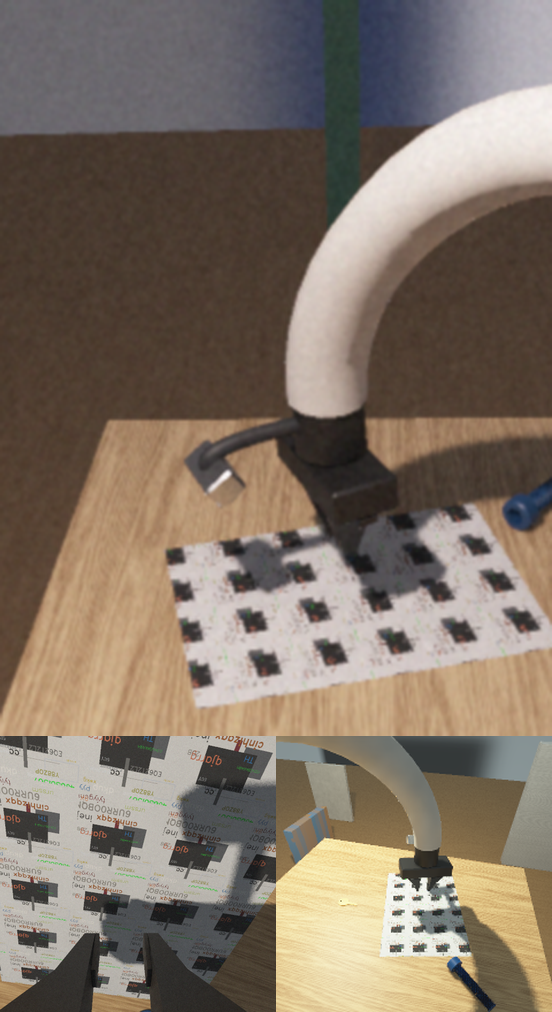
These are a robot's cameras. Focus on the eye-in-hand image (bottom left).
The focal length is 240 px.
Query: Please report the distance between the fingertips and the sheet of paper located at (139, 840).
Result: Around 0.065 meters, I'd say.
